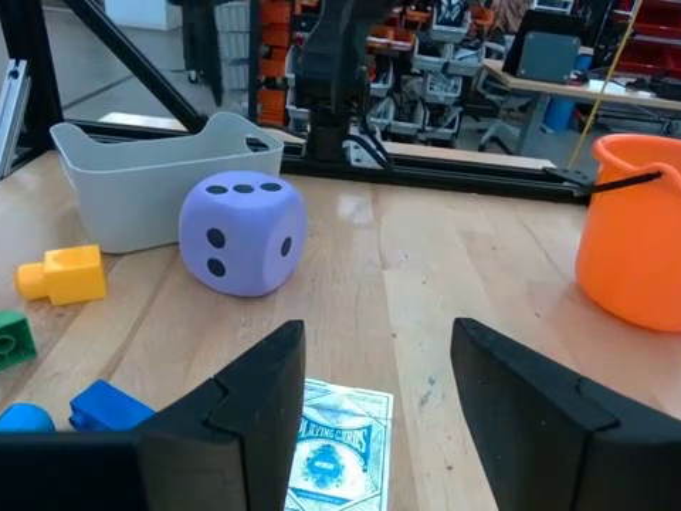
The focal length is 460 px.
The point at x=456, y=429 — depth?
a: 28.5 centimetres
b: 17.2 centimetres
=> a
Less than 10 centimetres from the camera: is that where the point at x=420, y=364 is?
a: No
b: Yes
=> a
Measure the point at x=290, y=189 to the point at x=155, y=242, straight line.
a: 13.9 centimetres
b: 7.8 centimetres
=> a
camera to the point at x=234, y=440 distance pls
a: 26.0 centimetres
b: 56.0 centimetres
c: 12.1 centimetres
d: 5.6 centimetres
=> d
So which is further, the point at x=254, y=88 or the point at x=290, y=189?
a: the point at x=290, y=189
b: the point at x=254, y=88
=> b
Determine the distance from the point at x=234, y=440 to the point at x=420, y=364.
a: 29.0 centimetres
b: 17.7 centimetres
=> a
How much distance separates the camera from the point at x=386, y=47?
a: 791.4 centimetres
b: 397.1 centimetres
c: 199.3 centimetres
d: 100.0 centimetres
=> c
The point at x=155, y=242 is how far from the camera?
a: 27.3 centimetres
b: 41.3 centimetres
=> b
